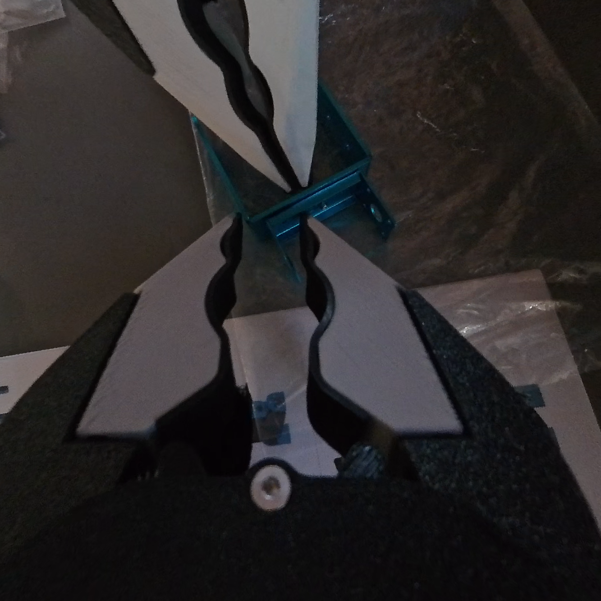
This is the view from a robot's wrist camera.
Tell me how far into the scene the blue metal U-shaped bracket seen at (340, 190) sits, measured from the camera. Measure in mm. 141 millimeters
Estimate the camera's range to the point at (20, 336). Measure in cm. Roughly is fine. 16 centimeters
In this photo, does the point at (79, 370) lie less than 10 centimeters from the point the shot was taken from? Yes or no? yes
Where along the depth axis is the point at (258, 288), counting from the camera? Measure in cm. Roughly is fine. 16 centimeters
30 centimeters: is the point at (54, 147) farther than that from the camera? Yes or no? no
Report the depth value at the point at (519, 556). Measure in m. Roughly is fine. 0.05 meters
